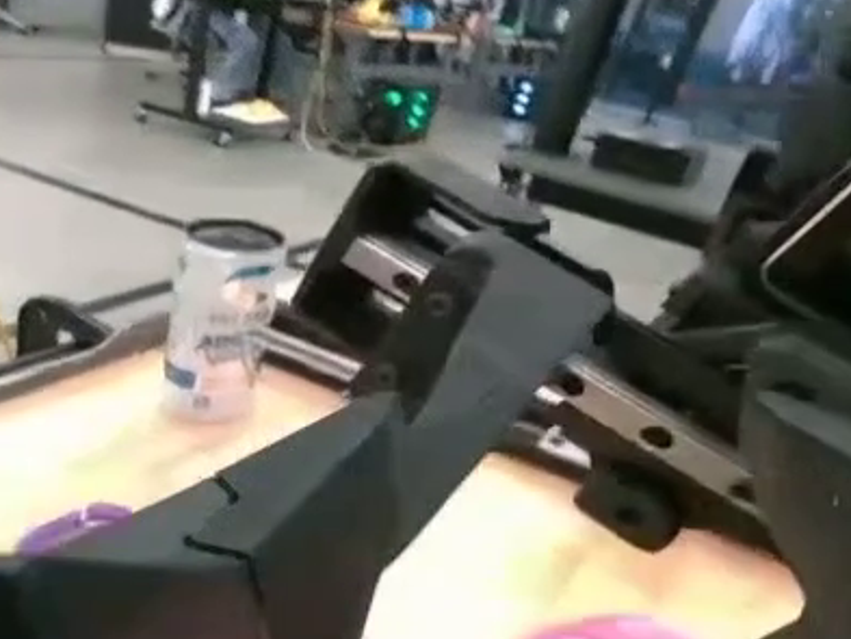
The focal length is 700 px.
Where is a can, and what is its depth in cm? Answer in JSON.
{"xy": [234, 250], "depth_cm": 40.8}
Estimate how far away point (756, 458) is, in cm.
10.3
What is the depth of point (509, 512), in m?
0.468
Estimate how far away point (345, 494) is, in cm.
8.1
